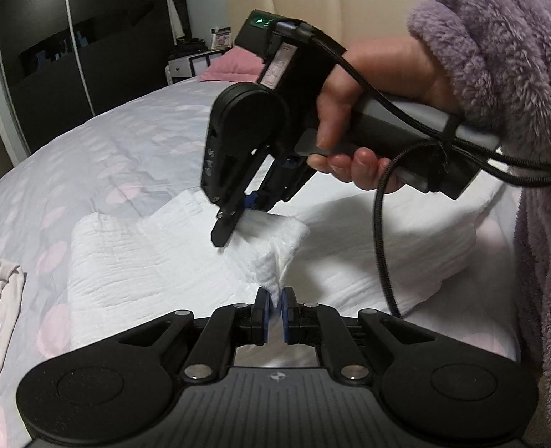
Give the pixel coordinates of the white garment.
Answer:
(151, 256)

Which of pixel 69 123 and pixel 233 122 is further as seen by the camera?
pixel 69 123

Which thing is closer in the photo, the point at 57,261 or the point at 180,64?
the point at 57,261

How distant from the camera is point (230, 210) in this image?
0.196m

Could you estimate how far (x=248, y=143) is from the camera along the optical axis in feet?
0.521

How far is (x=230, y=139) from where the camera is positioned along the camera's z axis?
152 millimetres

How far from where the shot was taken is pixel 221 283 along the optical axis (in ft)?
0.815

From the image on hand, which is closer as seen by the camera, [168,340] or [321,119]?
[168,340]

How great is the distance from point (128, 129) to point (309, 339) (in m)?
0.908

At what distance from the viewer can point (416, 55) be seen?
0.113 meters

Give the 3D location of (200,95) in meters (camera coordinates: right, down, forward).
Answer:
(-0.289, -0.493, 0.924)

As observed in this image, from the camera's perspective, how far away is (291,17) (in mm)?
1029

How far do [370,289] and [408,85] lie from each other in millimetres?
173

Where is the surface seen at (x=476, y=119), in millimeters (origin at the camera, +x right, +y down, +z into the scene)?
(111, -59, 110)

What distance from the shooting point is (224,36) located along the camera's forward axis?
1497mm

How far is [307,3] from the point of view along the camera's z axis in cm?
91.8

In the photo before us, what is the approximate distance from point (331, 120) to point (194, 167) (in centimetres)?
36.5

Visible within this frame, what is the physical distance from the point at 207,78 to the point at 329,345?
4.483 feet
